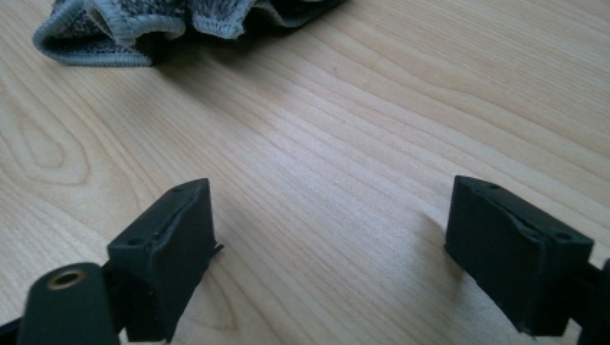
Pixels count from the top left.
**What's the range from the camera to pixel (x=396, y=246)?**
0.115 metres.

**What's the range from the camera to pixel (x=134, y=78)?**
0.158 metres.

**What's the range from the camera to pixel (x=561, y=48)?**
0.151 metres.

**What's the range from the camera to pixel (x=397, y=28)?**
0.162 metres.

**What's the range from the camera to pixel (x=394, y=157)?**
0.130 metres.

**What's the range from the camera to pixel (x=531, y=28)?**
0.158 metres.

